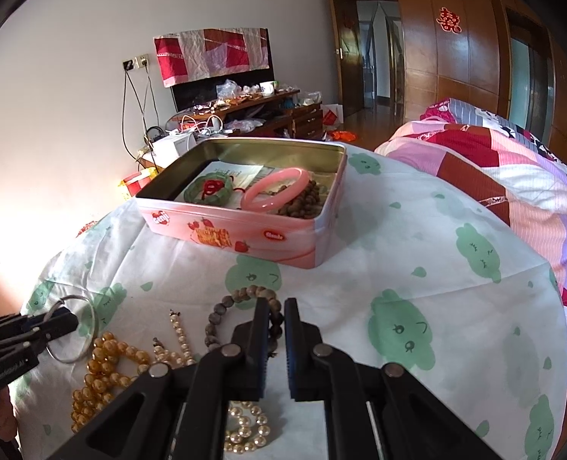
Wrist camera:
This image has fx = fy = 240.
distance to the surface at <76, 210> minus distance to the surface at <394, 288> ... 82.7 centimeters
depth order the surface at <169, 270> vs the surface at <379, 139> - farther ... the surface at <379, 139>
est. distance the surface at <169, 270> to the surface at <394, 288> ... 18.8 centimeters
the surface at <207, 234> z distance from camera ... 19.9 centimeters
